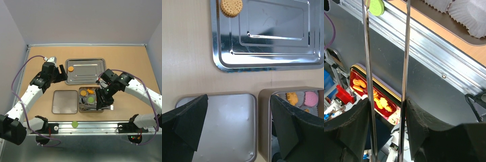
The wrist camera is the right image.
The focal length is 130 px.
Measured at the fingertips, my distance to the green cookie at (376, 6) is 9 inches.
